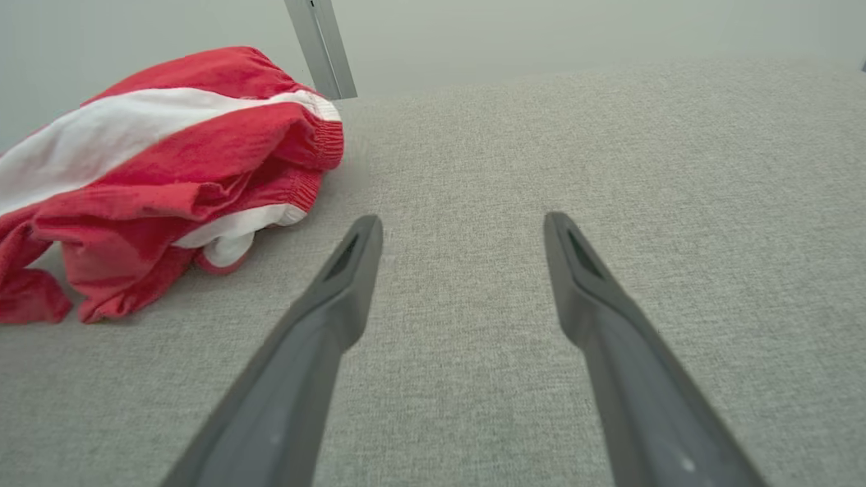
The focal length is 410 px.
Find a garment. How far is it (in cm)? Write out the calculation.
Location: (186, 160)
Endpoints: (84, 102), (163, 292)
Span in pixels = sqrt((163 - 84)**2 + (292 - 102)**2) = 206 px
True span ~ 10.3 cm
Distance from the camera = focal length * true span / span in pixels = 410 * 10.3 / 206 = 20.5 cm
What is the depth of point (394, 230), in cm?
23.6
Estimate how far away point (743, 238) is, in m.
0.206
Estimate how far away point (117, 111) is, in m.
0.187
